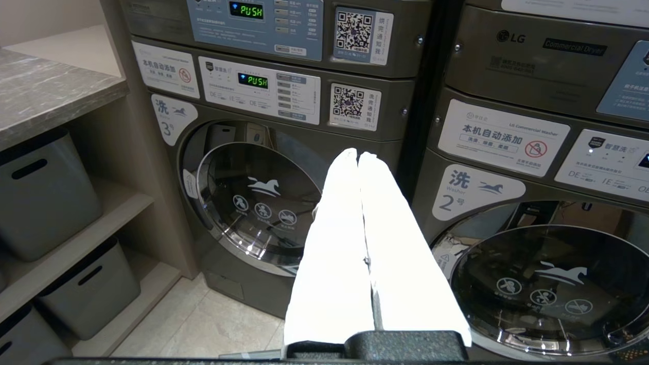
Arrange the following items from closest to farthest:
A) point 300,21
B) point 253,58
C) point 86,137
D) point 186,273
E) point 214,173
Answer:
point 300,21, point 253,58, point 214,173, point 86,137, point 186,273

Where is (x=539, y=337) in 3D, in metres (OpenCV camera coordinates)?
(0.545, 0.395, 0.844)

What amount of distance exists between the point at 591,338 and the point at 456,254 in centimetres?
38.5

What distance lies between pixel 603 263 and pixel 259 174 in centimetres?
79.5

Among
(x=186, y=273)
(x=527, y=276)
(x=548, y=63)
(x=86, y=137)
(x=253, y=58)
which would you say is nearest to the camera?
(x=548, y=63)

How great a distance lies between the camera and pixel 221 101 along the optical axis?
2.537 ft

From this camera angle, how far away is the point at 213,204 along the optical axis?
1054 mm

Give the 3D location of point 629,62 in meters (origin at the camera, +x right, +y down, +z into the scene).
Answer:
(0.419, -0.165, 0.459)

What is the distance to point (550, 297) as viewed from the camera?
0.77 metres

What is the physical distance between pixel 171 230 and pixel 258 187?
0.52m

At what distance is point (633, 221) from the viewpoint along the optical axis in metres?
0.59

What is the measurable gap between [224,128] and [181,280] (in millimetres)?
860

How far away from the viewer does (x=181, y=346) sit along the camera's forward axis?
119.4cm

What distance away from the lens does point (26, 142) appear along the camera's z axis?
83.9 cm

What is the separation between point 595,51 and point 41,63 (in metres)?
1.30

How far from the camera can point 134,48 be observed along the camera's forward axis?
787 millimetres

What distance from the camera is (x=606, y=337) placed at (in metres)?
0.77

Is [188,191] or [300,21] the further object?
[188,191]

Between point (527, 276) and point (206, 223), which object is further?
point (206, 223)

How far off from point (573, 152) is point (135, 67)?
96.6 cm

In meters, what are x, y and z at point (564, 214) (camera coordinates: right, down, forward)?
(0.454, 0.060, 0.630)

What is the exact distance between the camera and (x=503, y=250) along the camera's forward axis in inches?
29.13

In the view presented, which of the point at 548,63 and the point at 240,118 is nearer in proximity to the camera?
the point at 548,63
